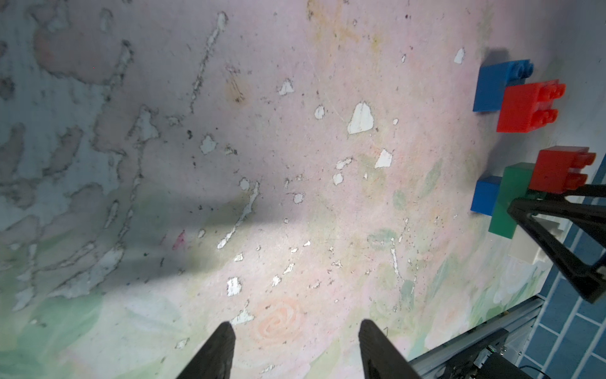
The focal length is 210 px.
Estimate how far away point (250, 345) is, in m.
0.15
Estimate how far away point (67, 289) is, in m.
0.09
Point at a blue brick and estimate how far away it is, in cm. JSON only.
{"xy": [487, 186], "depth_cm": 20.9}
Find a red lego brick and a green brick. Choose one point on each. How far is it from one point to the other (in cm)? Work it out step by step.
Red lego brick: pixel (527, 112), depth ~ 15.4 cm
Green brick: pixel (518, 172), depth ~ 18.5 cm
Offset across the image ~ 4.6 cm
Depth offset = 18.5 - 15.4 = 3.1 cm
Total distance = sqrt(offset across the image**2 + depth offset**2) = sqrt(4.6**2 + 3.1**2) = 5.5 cm
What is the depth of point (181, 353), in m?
0.12
